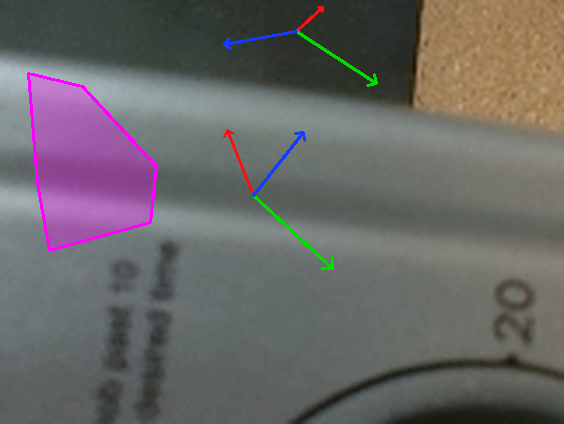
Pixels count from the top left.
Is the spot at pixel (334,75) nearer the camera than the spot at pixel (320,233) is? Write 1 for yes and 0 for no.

0

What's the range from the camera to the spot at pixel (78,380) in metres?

0.068 meters

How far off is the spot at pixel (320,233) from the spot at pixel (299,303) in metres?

0.005 meters

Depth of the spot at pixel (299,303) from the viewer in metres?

0.071 meters

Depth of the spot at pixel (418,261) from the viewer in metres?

0.072 meters

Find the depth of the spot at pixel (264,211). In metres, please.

0.071 meters

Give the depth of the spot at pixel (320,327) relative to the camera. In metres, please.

0.071 meters

